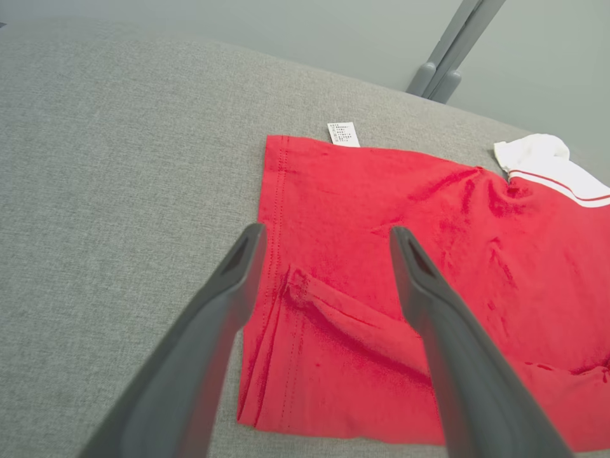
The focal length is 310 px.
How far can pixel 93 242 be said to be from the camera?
20.1cm

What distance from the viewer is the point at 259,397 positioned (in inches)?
7.07

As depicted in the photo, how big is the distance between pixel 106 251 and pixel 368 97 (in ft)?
0.975

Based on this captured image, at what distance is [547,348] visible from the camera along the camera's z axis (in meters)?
0.231

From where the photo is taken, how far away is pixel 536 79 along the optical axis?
2.217 ft

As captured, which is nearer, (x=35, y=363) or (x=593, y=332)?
(x=35, y=363)

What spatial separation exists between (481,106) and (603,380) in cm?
73.1

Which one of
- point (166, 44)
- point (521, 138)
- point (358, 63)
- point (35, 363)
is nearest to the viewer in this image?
point (35, 363)

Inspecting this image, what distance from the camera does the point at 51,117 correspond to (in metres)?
0.239

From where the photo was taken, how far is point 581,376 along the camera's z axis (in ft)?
0.693

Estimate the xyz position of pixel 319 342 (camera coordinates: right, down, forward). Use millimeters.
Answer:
(10, 72, 198)

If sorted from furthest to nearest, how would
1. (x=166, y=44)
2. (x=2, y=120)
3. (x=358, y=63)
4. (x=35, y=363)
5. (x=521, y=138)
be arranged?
(x=358, y=63)
(x=521, y=138)
(x=166, y=44)
(x=2, y=120)
(x=35, y=363)

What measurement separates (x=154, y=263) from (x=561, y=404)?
291 mm

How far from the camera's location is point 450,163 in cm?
27.9

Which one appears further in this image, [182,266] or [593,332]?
[593,332]

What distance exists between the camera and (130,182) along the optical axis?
0.737 feet

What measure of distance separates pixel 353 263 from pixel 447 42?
0.651 meters

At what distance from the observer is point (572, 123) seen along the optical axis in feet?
2.498

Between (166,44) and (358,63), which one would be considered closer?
(166,44)

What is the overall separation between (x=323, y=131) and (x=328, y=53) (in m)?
0.488

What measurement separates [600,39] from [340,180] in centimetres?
77.2

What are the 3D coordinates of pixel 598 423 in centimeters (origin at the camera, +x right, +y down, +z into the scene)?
(21.3, 14.2, 20.7)

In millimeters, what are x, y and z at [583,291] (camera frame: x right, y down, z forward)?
(254, 57, 264)
